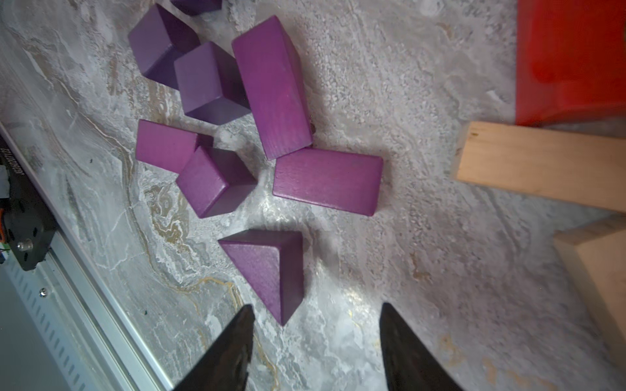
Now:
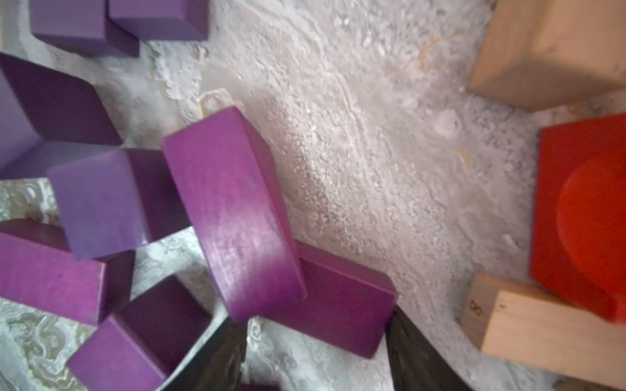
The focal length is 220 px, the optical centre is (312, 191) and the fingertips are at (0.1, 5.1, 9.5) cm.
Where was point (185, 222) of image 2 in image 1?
[243, 106]
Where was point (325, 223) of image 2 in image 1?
[335, 101]
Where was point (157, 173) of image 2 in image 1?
[230, 74]
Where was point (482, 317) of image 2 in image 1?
[460, 153]
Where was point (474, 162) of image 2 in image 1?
[456, 32]
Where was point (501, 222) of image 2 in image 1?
[485, 80]
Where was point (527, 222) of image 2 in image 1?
[510, 76]
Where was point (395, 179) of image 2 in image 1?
[389, 58]
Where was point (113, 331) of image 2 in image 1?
[199, 155]
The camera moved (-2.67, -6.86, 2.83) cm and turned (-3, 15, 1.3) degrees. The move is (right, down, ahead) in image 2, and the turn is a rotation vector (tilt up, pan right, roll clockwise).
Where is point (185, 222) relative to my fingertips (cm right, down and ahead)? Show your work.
In image 1: (243, 106)
Lens distortion: small
Without the rotation = (243, 106) rotated by (3, -15, -1.3) degrees = (167, 83)
Parallax in y = 83 - 222 = -139 px
Pixels from centre = 83 - 191 = -108 px
Depth = (focal length × move down - pixels from centre × move ahead) / parallax = (220 × (-6.86) - (-108) × 2.83) / (-139) = (-1509.2 - (-305.64)) / (-139) = -1203.56 / (-139) = 8.7 cm
Right of the camera = (x - centre x) × depth / focal length = (185 - 312) × 8.7 / 220 = -5.0 cm
Down from the camera = (y - centre y) × depth / focal length = (222 - 191) × 8.7 / 220 = 1.2 cm
From the fingertips = (right, down, depth) - fingertips = (-5.0, 1.2, 8.7) - (0.1, 5.1, 9.5) = (-5.1, -3.9, -0.8) cm
If I closed now, would that point be between the fingertips? no
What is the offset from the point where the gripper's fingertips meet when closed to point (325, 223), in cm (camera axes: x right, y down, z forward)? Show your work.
In image 1: (335, 101)
Lens distortion: small
Without the rotation = (335, 101) rotated by (3, -15, -1.3) degrees = (275, 87)
Parallax in y = 87 - 223 = -136 px
Pixels from centre = 87 - 191 = -104 px
Depth = (focal length × move down - pixels from centre × move ahead) / parallax = (220 × (-6.86) - (-104) × 2.83) / (-136) = (-1509.2 - (-294.32)) / (-136) = -1214.88 / (-136) = 8.9 cm
Right of the camera = (x - centre x) × depth / focal length = (325 - 312) × 8.9 / 220 = 0.5 cm
Down from the camera = (y - centre y) × depth / focal length = (223 - 191) × 8.9 / 220 = 1.3 cm
From the fingertips = (right, down, depth) - fingertips = (0.5, 1.3, 8.9) - (0.1, 5.1, 9.5) = (0.4, -3.8, -0.6) cm
If I closed now, would that point be between the fingertips? no
